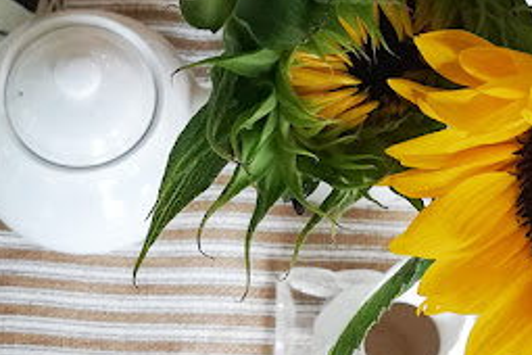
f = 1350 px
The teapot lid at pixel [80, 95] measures 7.8 centimetres across.
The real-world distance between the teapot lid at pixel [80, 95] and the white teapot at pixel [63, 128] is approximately 2.0 centimetres.
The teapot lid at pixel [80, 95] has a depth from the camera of 68.6 centimetres.
